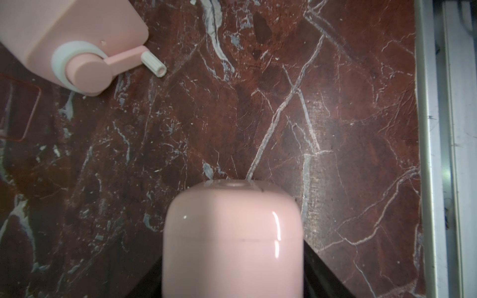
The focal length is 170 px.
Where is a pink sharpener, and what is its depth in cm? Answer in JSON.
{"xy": [232, 245], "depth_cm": 5.8}
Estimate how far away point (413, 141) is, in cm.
13.5
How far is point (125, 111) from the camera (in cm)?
15.1
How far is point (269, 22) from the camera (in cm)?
15.2
